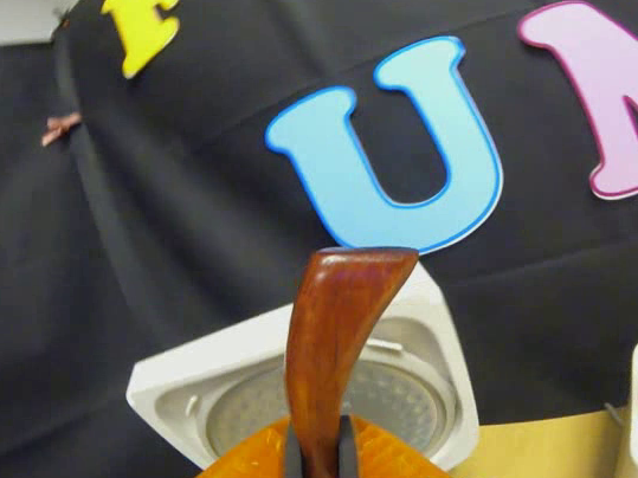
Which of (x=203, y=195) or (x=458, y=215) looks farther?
(x=203, y=195)

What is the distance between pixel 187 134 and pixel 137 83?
0.22 metres

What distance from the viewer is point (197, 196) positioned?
0.72 m

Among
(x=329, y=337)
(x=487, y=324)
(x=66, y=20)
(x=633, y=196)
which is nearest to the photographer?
(x=329, y=337)

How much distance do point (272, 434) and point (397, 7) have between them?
64.1 centimetres

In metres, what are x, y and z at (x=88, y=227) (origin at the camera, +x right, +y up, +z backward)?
(-0.606, 0.037, -0.864)

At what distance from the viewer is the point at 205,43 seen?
0.62 m

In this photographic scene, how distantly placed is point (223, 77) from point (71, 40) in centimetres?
62.9

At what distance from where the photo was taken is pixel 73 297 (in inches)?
32.58

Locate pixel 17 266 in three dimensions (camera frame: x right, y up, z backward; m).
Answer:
(-0.768, -0.074, -0.734)

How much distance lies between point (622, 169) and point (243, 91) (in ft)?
2.05

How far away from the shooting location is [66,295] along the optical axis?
0.82 metres

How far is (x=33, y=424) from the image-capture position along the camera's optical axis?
0.53m

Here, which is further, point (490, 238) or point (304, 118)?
point (304, 118)

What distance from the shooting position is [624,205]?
387 millimetres

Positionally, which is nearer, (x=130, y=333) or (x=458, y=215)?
(x=458, y=215)

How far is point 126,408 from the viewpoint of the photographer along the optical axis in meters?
0.72

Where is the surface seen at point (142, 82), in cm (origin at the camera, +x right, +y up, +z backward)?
(-39.0, 39.7, -70.9)

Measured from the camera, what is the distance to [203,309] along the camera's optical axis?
77.0 centimetres

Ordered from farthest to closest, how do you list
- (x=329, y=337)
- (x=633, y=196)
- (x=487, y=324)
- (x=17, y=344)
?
(x=17, y=344) > (x=487, y=324) > (x=633, y=196) > (x=329, y=337)

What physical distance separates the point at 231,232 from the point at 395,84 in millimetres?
422

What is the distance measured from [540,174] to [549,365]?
35.4 cm

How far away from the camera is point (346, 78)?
0.56 m
